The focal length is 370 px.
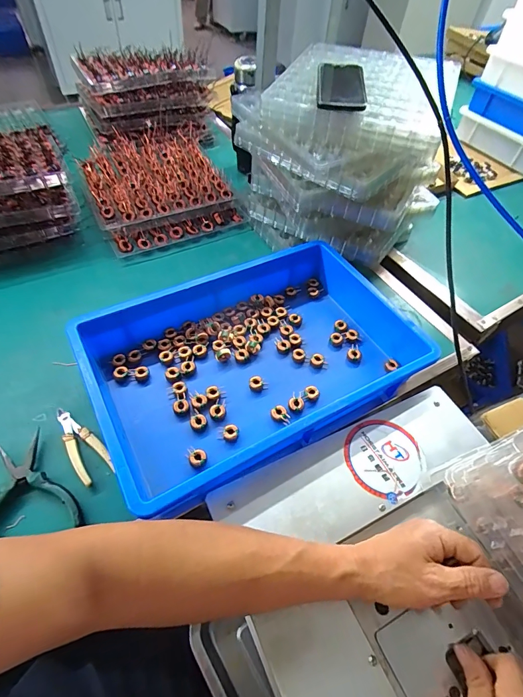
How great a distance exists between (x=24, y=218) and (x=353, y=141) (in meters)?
0.561

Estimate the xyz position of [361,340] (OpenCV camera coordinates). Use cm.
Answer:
(16.1, -1.2, 59.4)

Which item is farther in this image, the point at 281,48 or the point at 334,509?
the point at 281,48

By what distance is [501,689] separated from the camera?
0.970 ft

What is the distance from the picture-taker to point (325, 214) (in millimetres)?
671

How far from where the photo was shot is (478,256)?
95.2 cm

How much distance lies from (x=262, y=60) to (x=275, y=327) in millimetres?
572

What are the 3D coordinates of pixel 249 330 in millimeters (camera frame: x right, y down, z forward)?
(-20, -29, 589)

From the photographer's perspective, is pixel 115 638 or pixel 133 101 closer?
pixel 115 638

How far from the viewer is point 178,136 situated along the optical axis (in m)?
0.888

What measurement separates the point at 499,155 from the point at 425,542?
1.092 m

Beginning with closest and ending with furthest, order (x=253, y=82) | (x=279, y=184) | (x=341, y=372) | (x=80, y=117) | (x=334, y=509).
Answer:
(x=334, y=509)
(x=341, y=372)
(x=279, y=184)
(x=253, y=82)
(x=80, y=117)

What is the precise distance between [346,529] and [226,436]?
0.586 ft

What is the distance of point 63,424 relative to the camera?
0.486 meters

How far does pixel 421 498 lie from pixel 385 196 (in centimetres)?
51.6

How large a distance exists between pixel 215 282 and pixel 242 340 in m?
0.101

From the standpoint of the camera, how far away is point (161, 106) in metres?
0.845

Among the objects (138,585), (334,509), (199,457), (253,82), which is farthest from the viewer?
(253,82)

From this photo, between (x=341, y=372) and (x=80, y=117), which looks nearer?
(x=341, y=372)

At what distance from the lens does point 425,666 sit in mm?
343

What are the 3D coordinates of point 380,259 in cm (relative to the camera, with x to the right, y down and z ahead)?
(22.1, -16.5, 68.3)

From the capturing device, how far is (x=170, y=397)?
51.7 centimetres

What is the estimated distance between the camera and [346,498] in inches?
16.39
